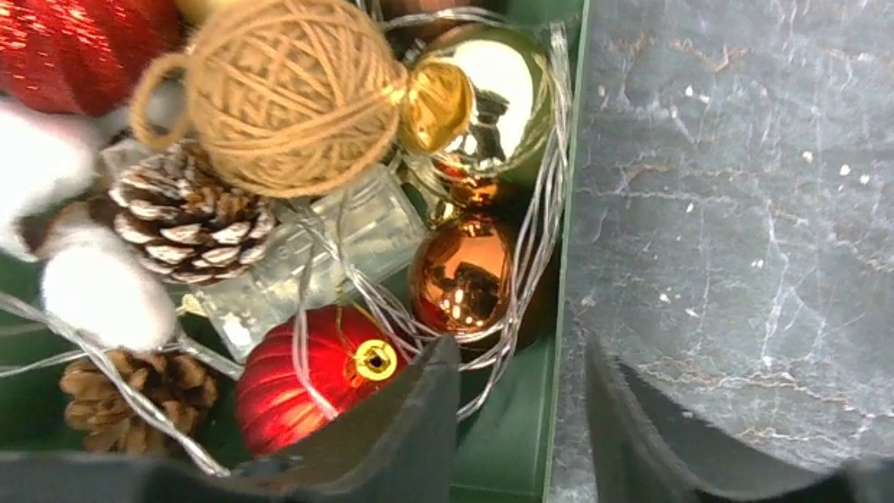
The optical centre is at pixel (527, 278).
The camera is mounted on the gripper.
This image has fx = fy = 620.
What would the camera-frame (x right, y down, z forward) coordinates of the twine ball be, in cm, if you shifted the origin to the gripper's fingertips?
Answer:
[-5.7, -6.7, 0.5]
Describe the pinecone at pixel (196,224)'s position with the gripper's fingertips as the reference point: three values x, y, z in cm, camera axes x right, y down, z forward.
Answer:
[-9.0, -3.2, 2.2]
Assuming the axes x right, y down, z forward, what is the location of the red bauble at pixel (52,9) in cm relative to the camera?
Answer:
[-12.0, -6.8, 15.6]
